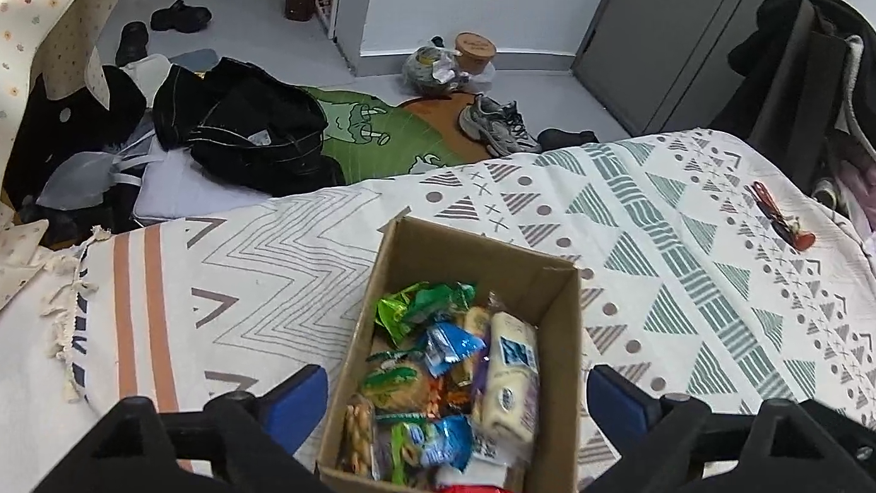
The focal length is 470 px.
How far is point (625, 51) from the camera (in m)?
1.518
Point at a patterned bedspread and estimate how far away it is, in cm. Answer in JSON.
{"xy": [696, 301], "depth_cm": 50.3}
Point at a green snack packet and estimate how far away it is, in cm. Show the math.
Pixel: (443, 301)
Edge pixels: (408, 308), (474, 295)
Size in pixels = sqrt((474 - 408)**2 + (308 - 295)**2) = 67 px
True size ~ 5.5 cm
Distance = focal length * true size / size in pixels = 470 * 5.5 / 67 = 38.6 cm
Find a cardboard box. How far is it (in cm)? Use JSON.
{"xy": [538, 286], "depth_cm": 37.9}
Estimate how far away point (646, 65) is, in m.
1.460
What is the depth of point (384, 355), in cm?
36.1
